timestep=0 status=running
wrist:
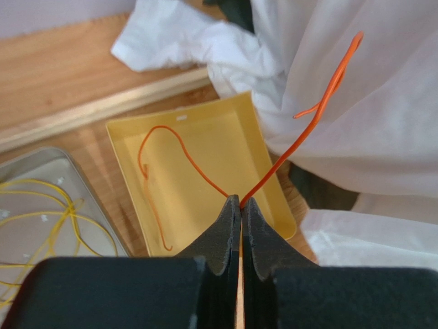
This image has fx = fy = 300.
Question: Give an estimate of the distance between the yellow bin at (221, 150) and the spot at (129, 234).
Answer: 17 cm

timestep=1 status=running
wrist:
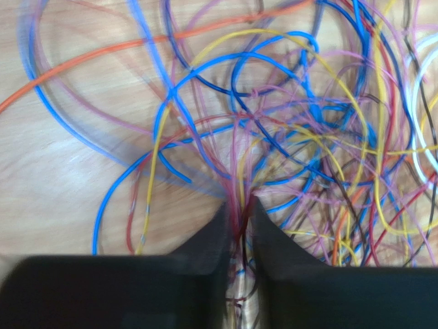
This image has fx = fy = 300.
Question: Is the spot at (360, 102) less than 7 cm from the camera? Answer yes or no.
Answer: no

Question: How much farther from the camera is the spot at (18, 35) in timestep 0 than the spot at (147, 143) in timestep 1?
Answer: 26 cm

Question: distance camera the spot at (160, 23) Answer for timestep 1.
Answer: 13 cm

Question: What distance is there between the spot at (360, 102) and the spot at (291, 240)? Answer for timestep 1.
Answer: 11 cm

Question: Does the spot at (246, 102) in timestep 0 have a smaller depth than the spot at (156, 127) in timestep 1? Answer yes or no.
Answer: no

